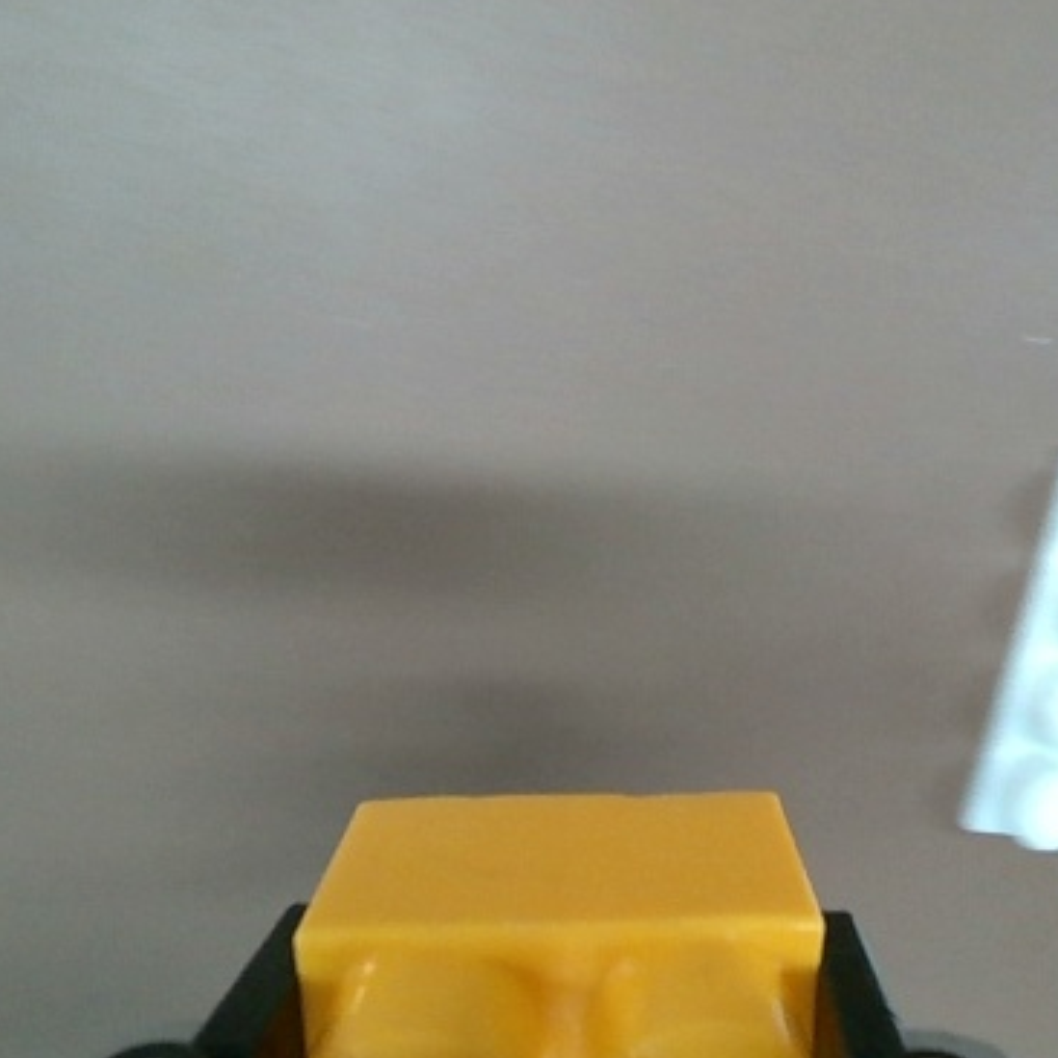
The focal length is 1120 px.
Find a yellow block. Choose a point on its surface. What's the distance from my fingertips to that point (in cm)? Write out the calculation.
Where the fingertips would meet: pixel (571, 959), depth ≈ 16.4 cm
Yellow block: pixel (533, 972), depth ≈ 13.2 cm
Forward = object depth - fingertip depth = 13.2 - 16.4 = -3.2 cm
Right of the fingertips ≈ -0.3 cm
Down from the fingertips ≈ -1.1 cm
Straight-line distance = √(forward² + right² + down²) = √((-3.2)² + (-0.3)² + (-1.1)²) = 3.4 cm
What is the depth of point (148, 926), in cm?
30.4
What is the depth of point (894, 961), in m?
0.372
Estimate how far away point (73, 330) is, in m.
0.266
